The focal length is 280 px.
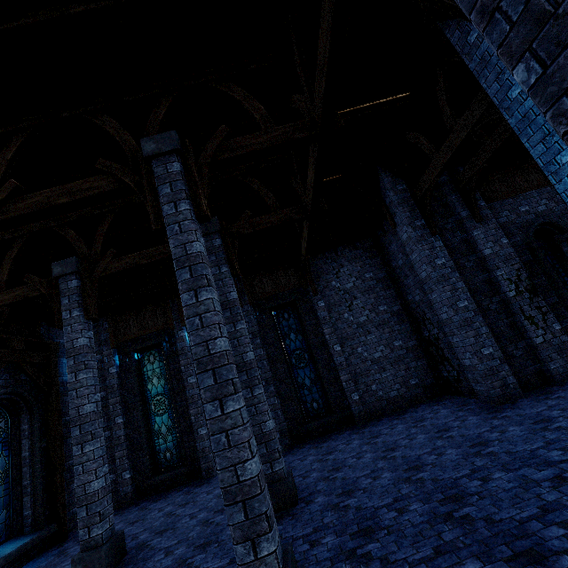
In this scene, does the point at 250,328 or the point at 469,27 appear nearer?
the point at 469,27

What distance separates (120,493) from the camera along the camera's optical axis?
10.3 m

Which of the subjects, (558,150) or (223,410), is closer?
(223,410)

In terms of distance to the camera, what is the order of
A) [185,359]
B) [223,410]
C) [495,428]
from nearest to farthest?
[223,410] < [495,428] < [185,359]

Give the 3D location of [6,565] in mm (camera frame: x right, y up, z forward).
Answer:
(-7187, -7302, 7359)

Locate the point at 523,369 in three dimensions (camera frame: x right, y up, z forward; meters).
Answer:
(7.10, -2.54, 8.43)

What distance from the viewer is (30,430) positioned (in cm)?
901

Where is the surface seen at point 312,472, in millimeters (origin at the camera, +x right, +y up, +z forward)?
(768, -5019, 7559)

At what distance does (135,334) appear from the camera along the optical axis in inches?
472

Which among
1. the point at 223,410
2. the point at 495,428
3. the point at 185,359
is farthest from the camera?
the point at 185,359

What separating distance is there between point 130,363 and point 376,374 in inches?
399

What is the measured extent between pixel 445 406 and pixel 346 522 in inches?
250

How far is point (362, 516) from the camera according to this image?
485 cm

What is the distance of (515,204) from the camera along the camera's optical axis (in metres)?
10.1

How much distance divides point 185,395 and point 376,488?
828 centimetres

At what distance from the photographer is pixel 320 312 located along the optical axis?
1205cm

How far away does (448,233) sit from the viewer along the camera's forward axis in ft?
32.1

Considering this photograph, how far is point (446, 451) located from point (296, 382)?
6312 millimetres

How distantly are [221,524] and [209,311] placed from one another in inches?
211

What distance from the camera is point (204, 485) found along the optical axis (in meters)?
9.68

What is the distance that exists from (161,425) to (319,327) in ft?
24.6

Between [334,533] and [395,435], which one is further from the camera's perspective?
[395,435]

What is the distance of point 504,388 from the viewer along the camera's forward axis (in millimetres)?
8023
